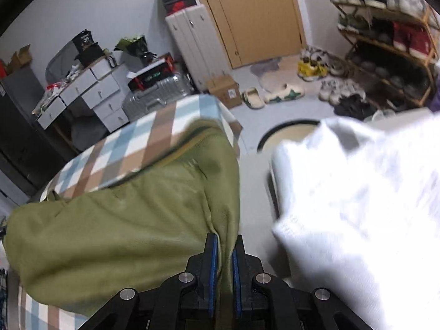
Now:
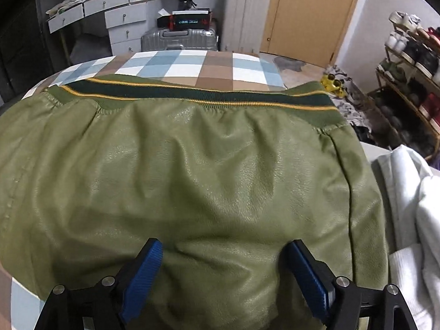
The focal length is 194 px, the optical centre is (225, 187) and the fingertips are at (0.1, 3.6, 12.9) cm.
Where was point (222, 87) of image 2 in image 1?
[159, 150]
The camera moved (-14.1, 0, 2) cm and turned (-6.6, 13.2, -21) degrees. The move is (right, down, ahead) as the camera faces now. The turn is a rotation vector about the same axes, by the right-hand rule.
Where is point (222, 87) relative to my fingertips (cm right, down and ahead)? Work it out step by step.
Match in image 1: (159, 150)
Lens distortion: large, but it mostly cancels out here
With the camera's turn undone = (159, 150) rotated by (6.6, -13.2, 21) degrees = (127, 88)
Disparity in x = 127 - 222 = -95 px
Pixels from centre = 127 - 225 = -98 px
Depth = (focal length * move right - pixels from centre * move ahead) / disparity = (194 * (-14.1) - (-98) * 2) / (-95) = (-2735.4 - (-196)) / (-95) = -2539.4 / (-95) = 26.7 cm
Right of the camera ≈ -0.5 cm
Down from the camera ≈ -15.2 cm
From the fingertips = (right, down, depth) - fingertips = (-0.5, -15.2, 26.7) - (0.1, 3.6, 12.9) = (-0.6, -18.8, 13.8) cm
Between the fingers? no
